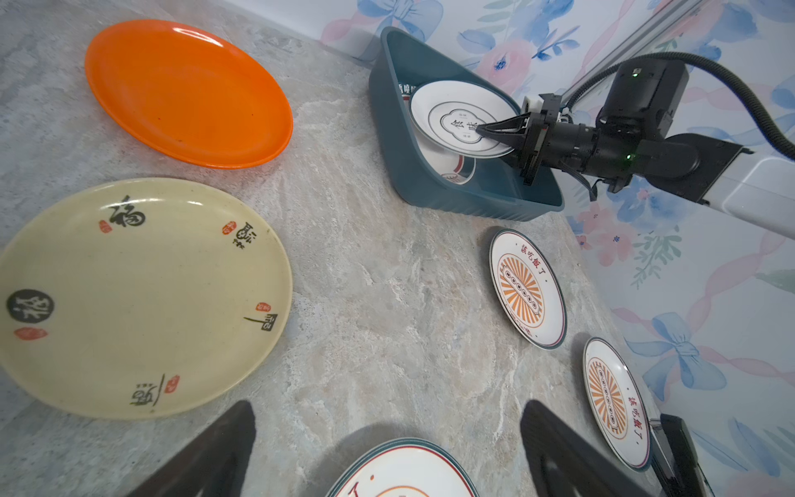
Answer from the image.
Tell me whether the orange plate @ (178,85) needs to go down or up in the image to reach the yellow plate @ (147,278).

down

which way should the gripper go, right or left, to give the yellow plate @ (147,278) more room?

right

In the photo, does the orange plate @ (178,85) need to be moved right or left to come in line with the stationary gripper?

right

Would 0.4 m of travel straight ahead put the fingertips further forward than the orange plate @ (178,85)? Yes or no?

yes

